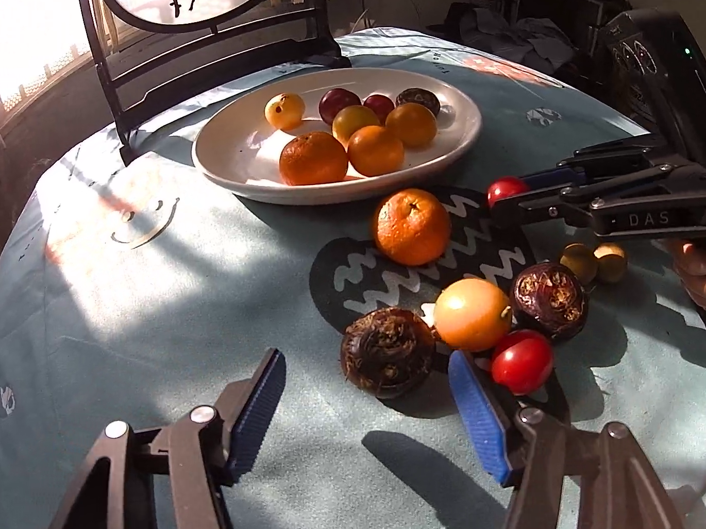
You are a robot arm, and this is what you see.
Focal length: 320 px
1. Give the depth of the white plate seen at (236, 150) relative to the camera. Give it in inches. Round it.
About 10 inches.
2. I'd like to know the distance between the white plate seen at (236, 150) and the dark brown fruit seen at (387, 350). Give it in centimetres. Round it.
About 24 centimetres.
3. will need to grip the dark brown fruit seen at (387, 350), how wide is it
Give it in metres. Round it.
About 0.04 metres.
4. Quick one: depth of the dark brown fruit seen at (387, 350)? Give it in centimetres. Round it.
About 13 centimetres.
